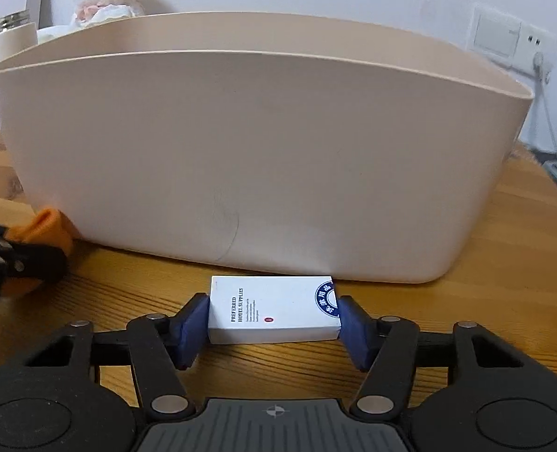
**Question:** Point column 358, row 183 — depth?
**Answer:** 13.3 centimeters

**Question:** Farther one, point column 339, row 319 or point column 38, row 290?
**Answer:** point column 38, row 290

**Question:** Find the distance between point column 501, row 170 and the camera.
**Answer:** 13.2 centimeters

